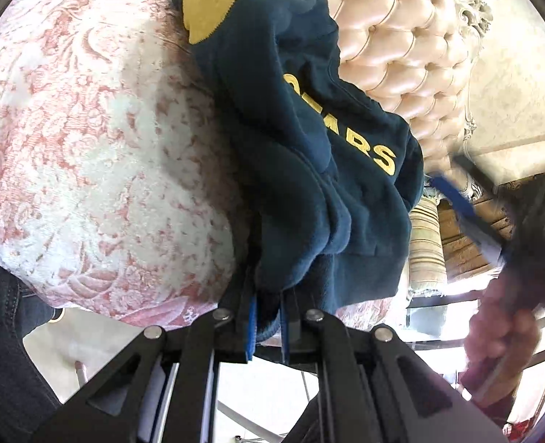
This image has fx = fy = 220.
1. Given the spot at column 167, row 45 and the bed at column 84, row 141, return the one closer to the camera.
the bed at column 84, row 141
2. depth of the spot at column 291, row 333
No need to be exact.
It's 7 cm away.
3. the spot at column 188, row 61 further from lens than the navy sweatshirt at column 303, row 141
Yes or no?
Yes.
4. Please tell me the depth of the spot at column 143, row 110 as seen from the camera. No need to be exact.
About 11 cm from the camera.
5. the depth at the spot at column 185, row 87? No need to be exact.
Around 13 cm.
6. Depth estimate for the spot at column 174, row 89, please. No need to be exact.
13 cm or so.
